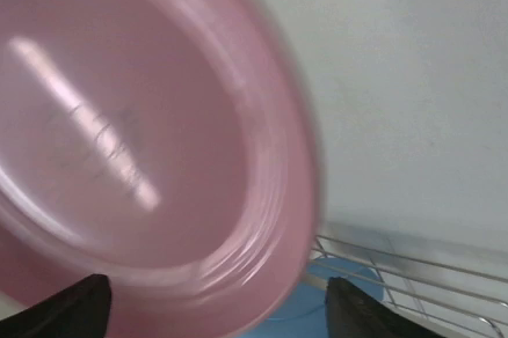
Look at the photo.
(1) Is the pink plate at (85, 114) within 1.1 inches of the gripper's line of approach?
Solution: no
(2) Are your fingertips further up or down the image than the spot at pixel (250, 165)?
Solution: down
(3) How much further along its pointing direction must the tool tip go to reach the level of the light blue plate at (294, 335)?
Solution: approx. 14.5 centimeters
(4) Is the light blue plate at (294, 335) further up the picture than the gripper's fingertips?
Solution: no
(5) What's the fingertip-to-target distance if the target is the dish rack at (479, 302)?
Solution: approx. 41.1 centimeters
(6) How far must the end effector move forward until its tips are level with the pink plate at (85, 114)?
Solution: approx. 6.6 centimeters
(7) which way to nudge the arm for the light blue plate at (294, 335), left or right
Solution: right
